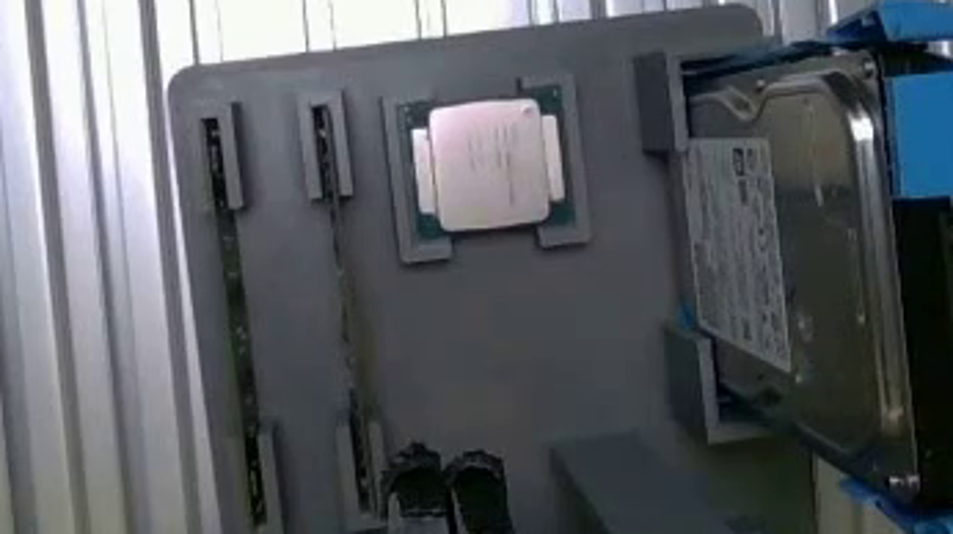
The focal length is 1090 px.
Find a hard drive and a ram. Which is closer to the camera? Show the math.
Hard drive: at (838, 290), depth ~ 24.9 cm
Ram: at (241, 328), depth ~ 36.9 cm
Comparison: 24.9 < 36.9
Closer: hard drive
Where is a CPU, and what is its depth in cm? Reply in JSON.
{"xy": [483, 172], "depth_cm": 36.2}
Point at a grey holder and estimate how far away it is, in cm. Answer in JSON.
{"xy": [579, 339], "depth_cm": 37.6}
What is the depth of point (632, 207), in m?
0.38
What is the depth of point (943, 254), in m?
0.23
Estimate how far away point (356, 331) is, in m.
0.37
